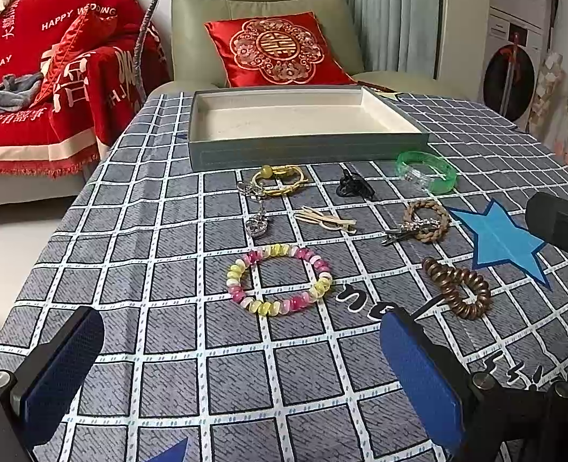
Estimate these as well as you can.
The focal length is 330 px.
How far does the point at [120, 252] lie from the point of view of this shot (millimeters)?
~247 mm
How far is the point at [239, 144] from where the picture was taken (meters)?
~0.336 m
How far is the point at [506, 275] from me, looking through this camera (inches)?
~9.4 in
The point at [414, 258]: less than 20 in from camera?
yep
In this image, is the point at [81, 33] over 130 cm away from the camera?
nope
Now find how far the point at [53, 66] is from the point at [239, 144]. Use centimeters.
~102.0 cm
